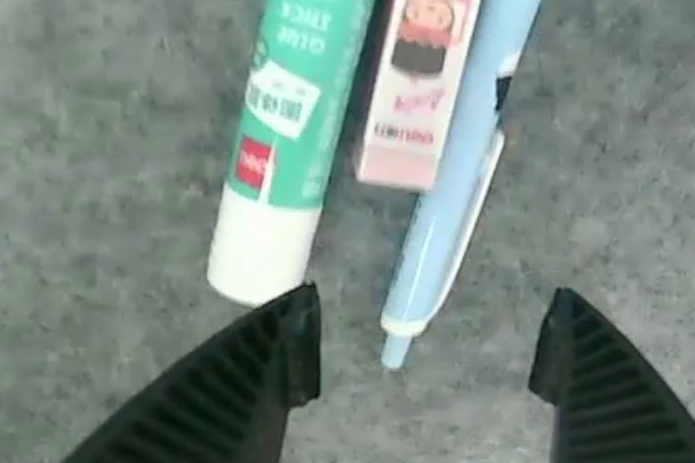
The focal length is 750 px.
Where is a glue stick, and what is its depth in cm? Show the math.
Pixel: (294, 85)
Edges: (247, 81), (347, 103)
Apparent size = √((347 - 247)² + (103 - 81)²) = 102 px
True size ≈ 2.0 cm
Distance from the camera = focal length · true size / apparent size = 750 · 2.0 / 102 = 14.7 cm
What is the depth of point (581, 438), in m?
0.094
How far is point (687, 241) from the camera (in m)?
0.179
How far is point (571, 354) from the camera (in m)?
0.113
